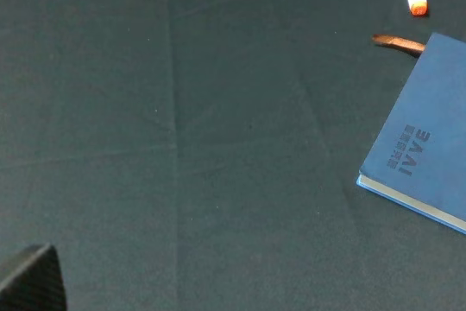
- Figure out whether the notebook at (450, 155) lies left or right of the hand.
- Right.
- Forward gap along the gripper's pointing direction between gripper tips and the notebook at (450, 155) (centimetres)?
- Around 24.2 centimetres forward.
